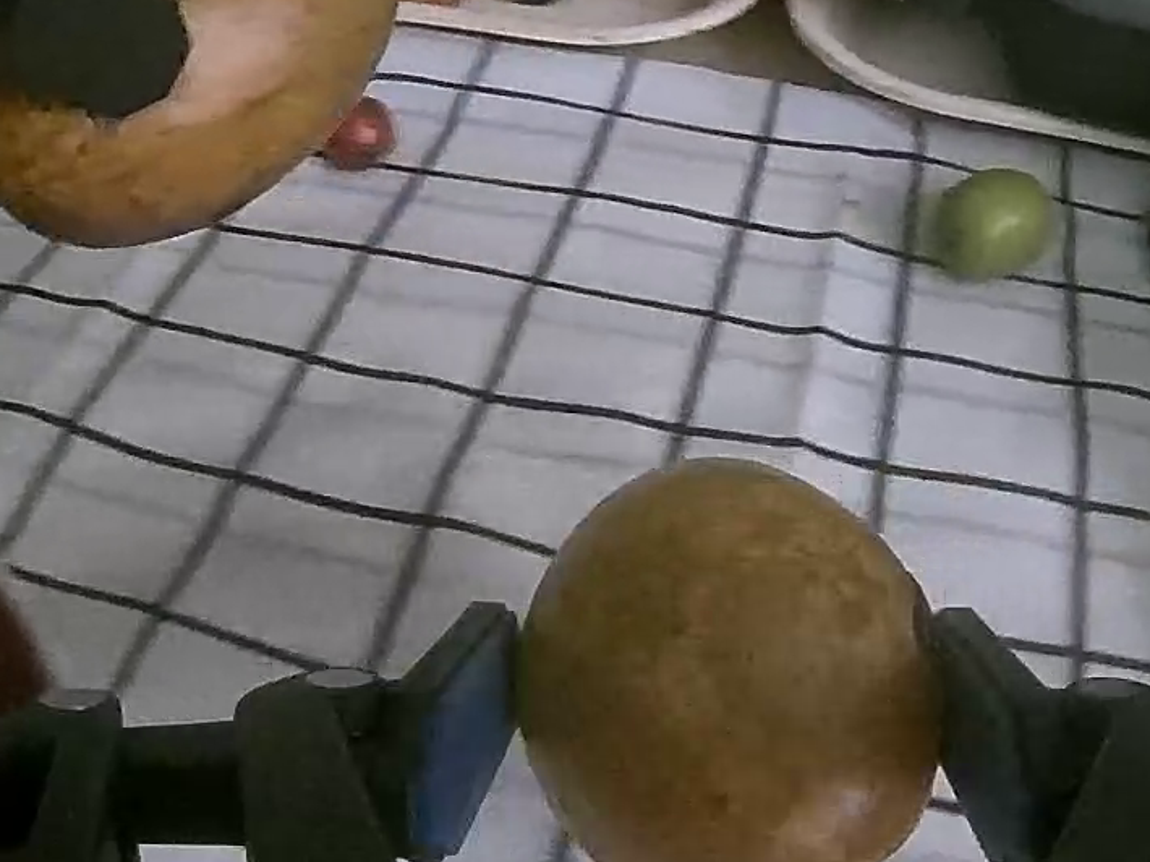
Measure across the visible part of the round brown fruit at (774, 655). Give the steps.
Actual size ≈ 4.8 cm
Opposite edges: (560, 819), (897, 563)
Apparent size = √((897 - 560)² + (819 - 563)²) = 423 px
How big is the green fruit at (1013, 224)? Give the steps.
Actual size ≈ 3.4 cm
Opposite edges: (933, 224), (1058, 224)
Apparent size = 1058 - 933 = 125 px
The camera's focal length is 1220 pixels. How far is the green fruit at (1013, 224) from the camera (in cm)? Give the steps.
Distance from the camera = focal length · actual size / apparent size = 1220 · 3.4 / 125 = 33.2 cm
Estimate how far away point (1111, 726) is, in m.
0.090
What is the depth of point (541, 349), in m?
0.293
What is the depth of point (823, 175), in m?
0.351
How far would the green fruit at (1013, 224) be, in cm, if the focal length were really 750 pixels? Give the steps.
Distance from the camera = focal length · actual size / apparent size = 750 · 3.4 / 125 = 20.4 cm
